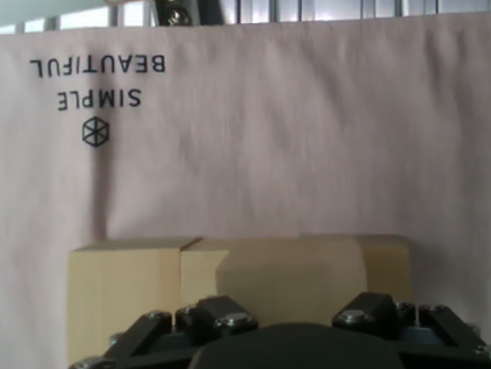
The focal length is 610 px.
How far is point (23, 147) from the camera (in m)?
0.381
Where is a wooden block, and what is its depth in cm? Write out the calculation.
Pixel: (125, 273)
Edges: (67, 300), (181, 300)
Span in pixels = 181 - 67 = 114 px
Real span: about 5.9 cm
Distance = focal length * real span / span in pixels = 610 * 5.9 / 114 = 31.6 cm
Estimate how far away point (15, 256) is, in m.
0.376
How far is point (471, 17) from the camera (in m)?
0.385
